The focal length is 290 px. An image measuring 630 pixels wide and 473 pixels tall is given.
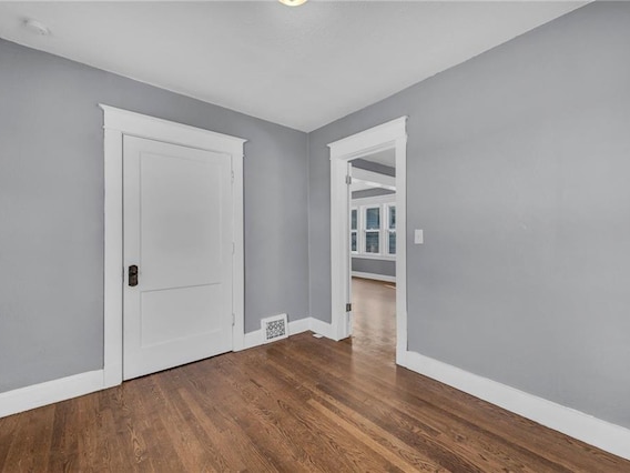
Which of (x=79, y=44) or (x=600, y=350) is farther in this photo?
(x=79, y=44)

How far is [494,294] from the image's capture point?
2.17 meters

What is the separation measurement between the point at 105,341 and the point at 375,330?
2914 millimetres

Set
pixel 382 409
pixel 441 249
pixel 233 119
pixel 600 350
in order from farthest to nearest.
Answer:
pixel 233 119 → pixel 441 249 → pixel 382 409 → pixel 600 350

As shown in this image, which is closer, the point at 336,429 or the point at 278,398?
the point at 336,429

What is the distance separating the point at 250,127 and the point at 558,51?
284 cm

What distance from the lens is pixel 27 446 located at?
1.87 meters

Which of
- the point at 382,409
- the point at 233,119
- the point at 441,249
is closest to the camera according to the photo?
the point at 382,409

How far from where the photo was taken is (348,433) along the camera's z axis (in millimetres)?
1878

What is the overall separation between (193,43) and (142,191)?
51.9 inches

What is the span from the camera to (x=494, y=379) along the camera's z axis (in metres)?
2.15

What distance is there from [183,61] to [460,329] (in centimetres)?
316

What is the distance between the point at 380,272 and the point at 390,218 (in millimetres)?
1592

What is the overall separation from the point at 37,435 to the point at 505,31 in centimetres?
412

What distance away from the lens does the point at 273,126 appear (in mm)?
3647

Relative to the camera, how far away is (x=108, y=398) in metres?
2.39

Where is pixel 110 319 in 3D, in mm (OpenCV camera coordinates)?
(-1717, 698, 2563)

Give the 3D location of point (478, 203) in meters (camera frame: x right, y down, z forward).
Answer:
(1.31, -0.26, 2.26)

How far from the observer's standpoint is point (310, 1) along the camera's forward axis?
1.77m

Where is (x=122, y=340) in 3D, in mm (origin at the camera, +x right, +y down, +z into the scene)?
(-1656, 899, 2625)

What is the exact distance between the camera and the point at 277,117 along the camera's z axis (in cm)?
349

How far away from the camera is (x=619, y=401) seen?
5.27 feet

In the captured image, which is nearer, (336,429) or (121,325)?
(336,429)
